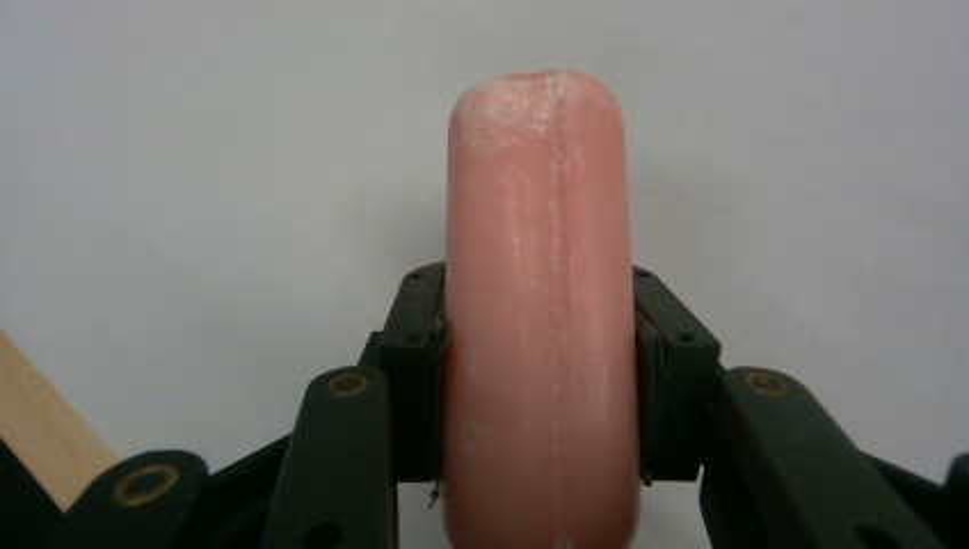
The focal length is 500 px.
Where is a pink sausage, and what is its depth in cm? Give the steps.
Pixel: (540, 486)
Edges: (446, 309), (631, 309)
Span in the image = 631 - 446 = 185 px
Actual span ≈ 2.9 cm
Depth = focal length * actual span / span in the image = 500 * 2.9 / 185 = 7.8 cm
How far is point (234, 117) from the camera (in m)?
0.164
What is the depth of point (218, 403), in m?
0.142
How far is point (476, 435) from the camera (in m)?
0.075
